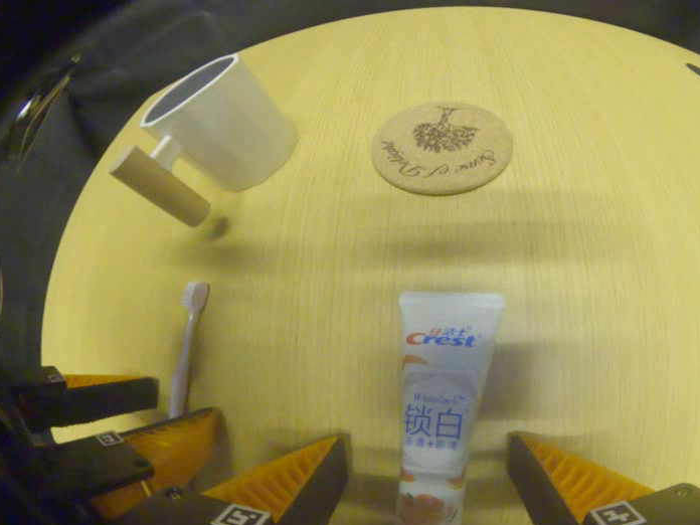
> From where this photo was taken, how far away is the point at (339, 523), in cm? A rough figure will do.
12
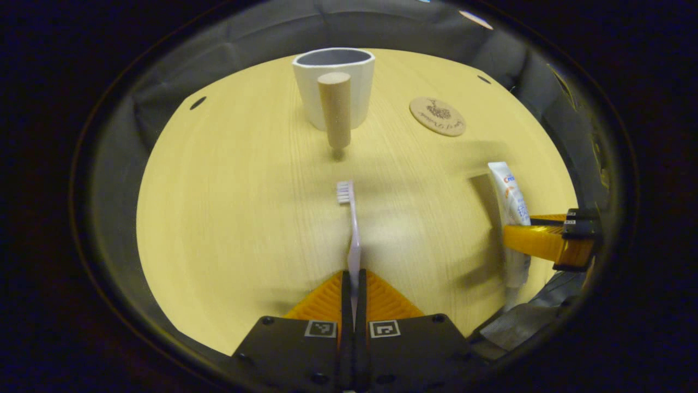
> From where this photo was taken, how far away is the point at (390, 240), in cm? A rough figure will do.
15
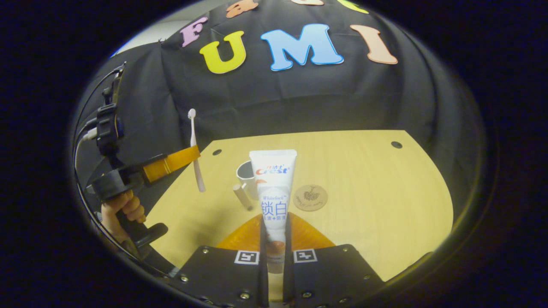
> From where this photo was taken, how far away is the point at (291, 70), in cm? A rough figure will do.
47
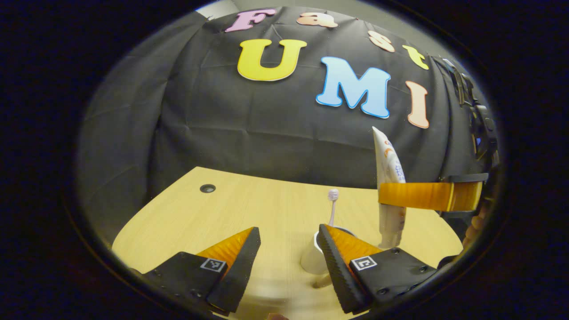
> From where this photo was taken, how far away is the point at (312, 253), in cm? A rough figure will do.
20
